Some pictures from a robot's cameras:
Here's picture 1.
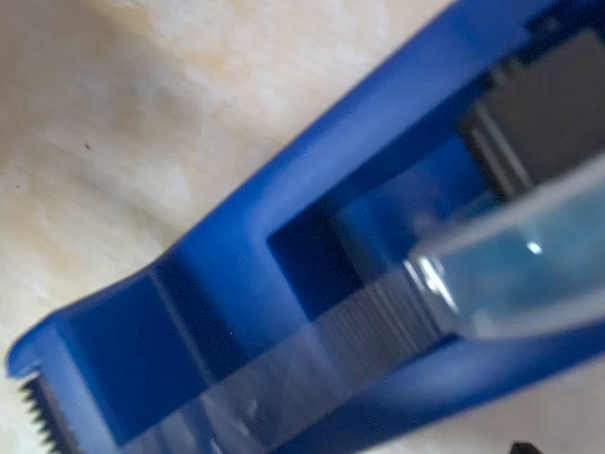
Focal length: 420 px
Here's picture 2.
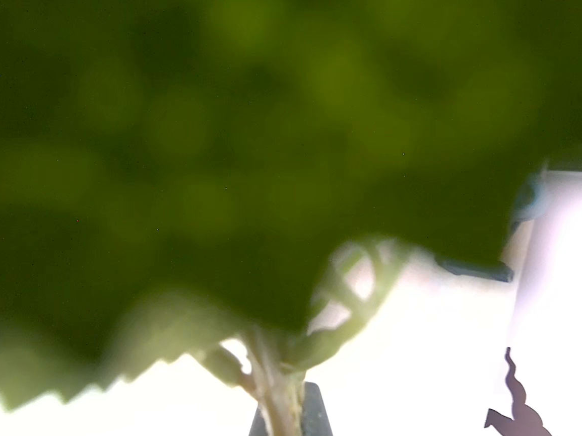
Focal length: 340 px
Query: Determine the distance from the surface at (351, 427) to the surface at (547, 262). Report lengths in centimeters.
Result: 55.9 cm.
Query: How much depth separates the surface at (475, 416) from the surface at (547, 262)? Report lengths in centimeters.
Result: 10.0 cm.
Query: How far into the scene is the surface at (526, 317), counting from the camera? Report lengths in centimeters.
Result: 65.8 cm.
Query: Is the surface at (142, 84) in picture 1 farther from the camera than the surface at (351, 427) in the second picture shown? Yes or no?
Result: No.
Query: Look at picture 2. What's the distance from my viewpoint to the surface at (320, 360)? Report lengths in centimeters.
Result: 7.7 cm.
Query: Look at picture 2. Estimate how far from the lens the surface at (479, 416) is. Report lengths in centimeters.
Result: 57.6 cm.
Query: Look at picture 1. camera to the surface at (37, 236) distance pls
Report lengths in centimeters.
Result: 15.0 cm.
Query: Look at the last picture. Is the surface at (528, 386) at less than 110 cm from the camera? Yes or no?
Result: Yes.
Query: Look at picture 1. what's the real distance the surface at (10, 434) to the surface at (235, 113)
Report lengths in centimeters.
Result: 12.6 cm.
